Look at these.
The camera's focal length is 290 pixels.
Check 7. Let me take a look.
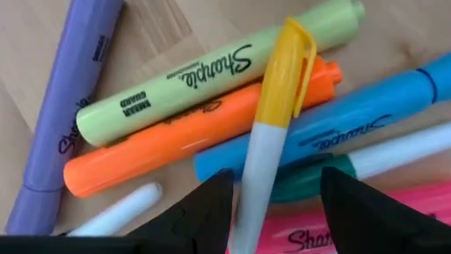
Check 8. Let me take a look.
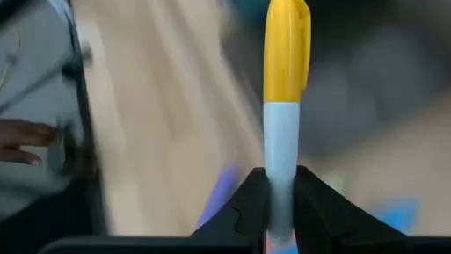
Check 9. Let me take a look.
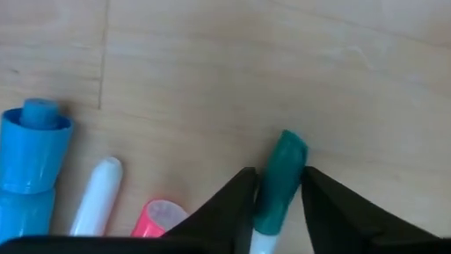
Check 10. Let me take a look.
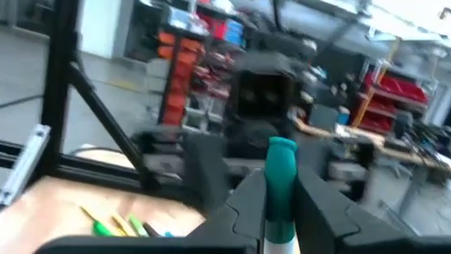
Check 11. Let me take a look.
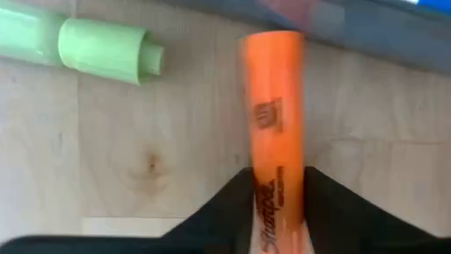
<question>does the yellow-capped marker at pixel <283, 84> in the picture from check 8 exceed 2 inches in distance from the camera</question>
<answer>Yes</answer>
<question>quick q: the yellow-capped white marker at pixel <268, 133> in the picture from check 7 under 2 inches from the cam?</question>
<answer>No</answer>
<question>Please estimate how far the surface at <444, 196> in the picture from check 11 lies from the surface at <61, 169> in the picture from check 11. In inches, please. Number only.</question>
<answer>6.1</answer>
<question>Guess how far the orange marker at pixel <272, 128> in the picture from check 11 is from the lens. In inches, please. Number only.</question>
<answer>3.5</answer>
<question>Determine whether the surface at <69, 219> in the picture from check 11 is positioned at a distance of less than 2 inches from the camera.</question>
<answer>No</answer>
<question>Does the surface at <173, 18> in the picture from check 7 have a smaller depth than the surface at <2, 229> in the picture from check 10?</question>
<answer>Yes</answer>
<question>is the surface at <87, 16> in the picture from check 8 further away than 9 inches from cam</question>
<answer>Yes</answer>
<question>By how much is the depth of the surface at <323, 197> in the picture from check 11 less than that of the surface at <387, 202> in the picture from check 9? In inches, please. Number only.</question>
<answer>1.0</answer>
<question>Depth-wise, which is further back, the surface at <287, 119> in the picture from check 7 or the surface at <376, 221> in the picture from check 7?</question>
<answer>surface at <287, 119> in the picture from check 7</answer>
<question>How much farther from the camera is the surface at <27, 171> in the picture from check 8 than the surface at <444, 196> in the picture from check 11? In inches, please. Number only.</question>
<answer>12.4</answer>
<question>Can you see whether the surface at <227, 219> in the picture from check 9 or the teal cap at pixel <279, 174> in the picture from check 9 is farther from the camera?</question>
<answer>teal cap at pixel <279, 174> in the picture from check 9</answer>
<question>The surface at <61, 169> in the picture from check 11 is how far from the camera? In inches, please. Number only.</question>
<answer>4.3</answer>
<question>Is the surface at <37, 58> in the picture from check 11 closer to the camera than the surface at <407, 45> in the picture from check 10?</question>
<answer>Yes</answer>
